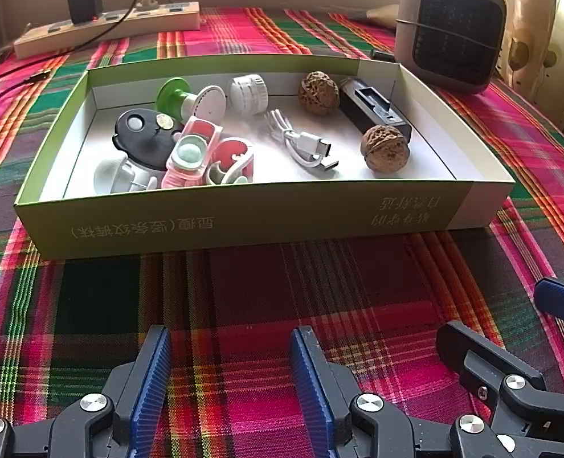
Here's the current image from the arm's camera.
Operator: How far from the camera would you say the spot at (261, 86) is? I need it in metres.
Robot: 0.213 m
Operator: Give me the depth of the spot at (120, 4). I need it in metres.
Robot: 0.453 m
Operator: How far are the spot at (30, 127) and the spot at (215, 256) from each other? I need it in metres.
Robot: 0.194 m
